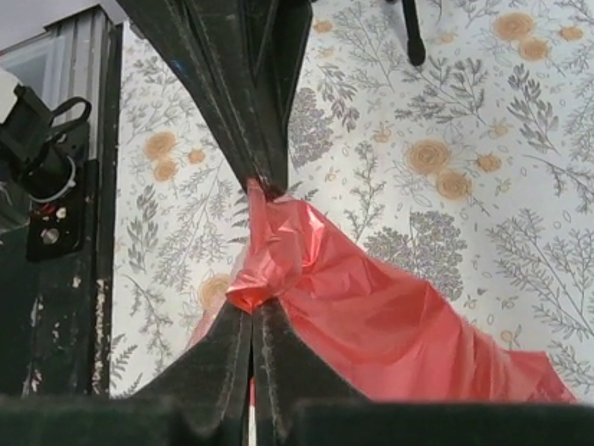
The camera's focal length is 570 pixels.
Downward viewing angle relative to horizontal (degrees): 56 degrees
